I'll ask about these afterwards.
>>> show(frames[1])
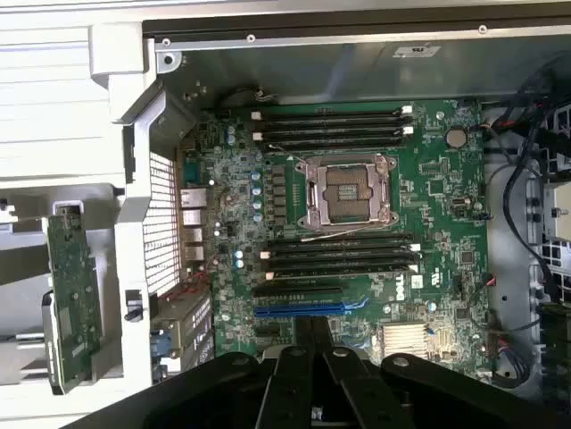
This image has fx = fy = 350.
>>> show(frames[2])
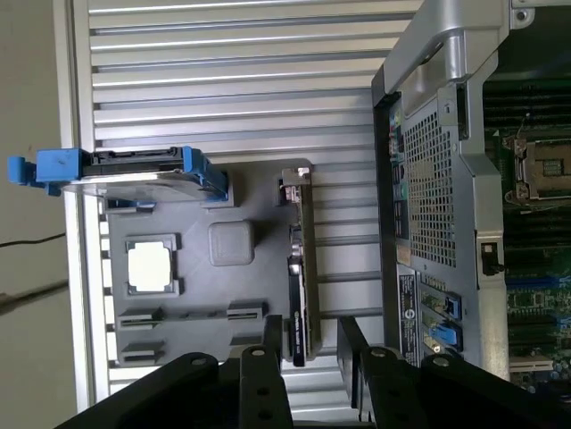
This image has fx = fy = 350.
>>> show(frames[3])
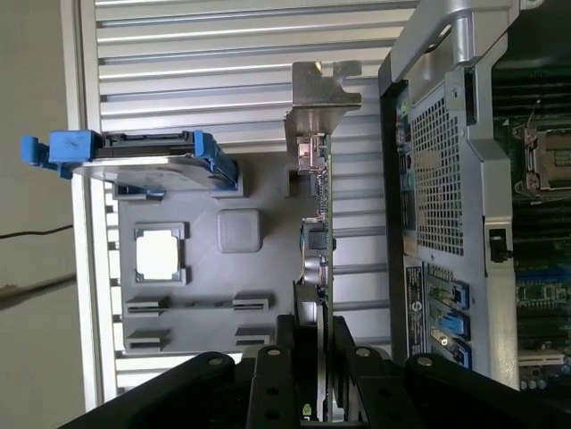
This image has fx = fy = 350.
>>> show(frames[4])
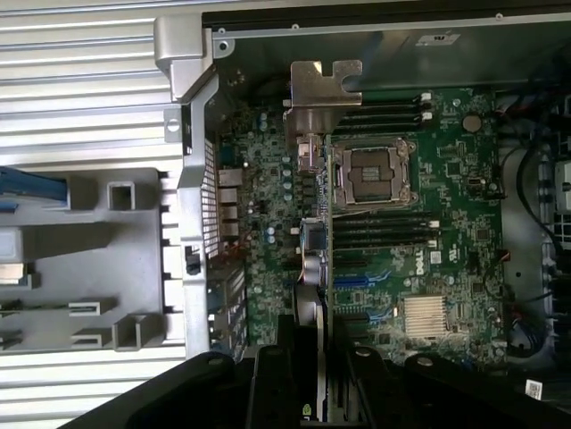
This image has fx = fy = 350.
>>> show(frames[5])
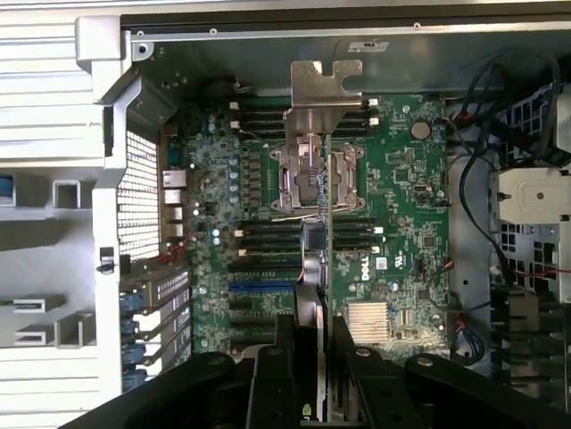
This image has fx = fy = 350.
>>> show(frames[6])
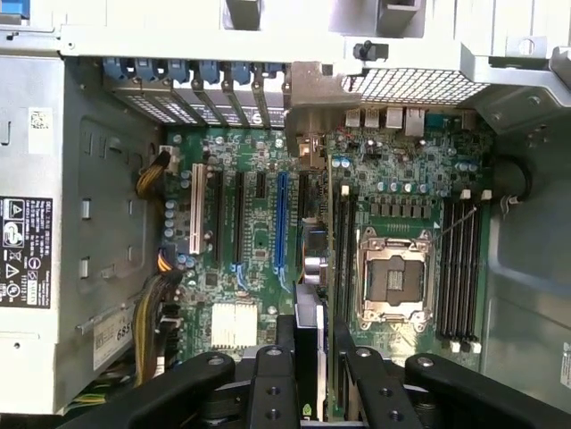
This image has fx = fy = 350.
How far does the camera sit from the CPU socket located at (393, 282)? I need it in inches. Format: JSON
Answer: {"estimate_in": 13.6}
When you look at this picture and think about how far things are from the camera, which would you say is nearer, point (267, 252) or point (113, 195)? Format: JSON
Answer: {"estimate": "point (113, 195)"}
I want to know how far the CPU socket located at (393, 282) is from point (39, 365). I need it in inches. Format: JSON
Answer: {"estimate_in": 11.3}
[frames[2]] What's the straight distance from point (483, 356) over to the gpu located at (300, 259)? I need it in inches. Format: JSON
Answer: {"estimate_in": 5.9}
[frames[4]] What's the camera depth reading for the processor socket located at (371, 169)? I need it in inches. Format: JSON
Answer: {"estimate_in": 15.1}
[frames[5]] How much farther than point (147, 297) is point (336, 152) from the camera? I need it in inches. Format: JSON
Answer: {"estimate_in": 3.9}
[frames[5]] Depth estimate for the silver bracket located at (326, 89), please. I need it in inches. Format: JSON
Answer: {"estimate_in": 5.6}
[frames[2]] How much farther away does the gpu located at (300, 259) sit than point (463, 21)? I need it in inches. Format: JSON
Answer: {"estimate_in": 3.8}
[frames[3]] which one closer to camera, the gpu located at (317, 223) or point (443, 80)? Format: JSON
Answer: {"estimate": "gpu located at (317, 223)"}
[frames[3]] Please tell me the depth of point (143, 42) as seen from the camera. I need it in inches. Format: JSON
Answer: {"estimate_in": 14.8}
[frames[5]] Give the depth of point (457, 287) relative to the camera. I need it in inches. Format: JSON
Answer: {"estimate_in": 15.6}
